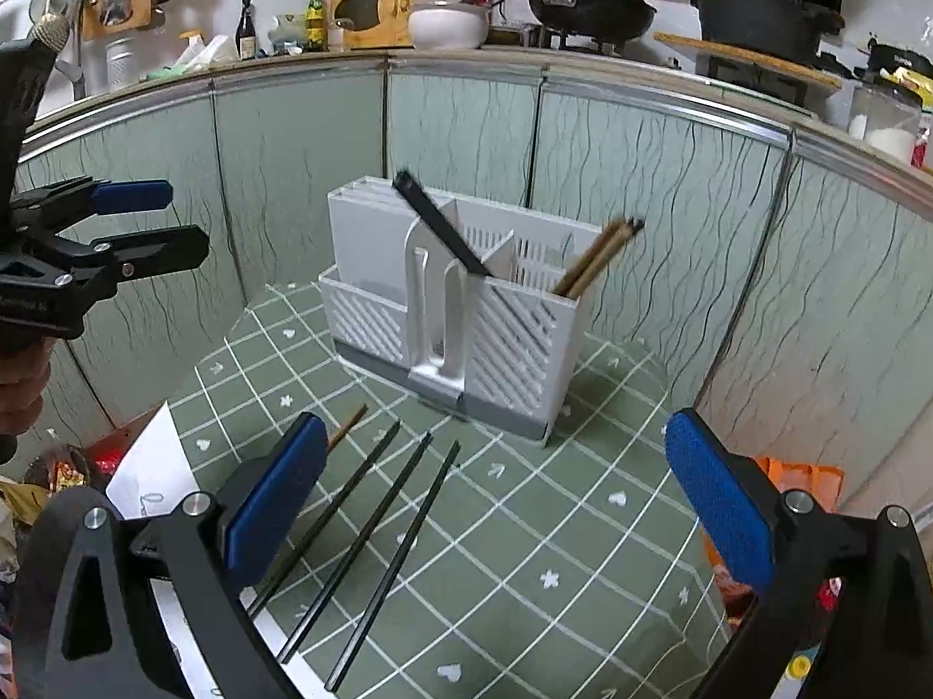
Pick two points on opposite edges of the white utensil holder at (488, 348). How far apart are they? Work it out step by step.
True size ≈ 18.6 cm
Opposite edges: (424, 397), (473, 197)
Size in the image = √((473 - 424)² + (397 - 197)²) = 206 px
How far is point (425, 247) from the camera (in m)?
0.323
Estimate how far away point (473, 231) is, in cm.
37.1
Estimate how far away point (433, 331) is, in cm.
34.8
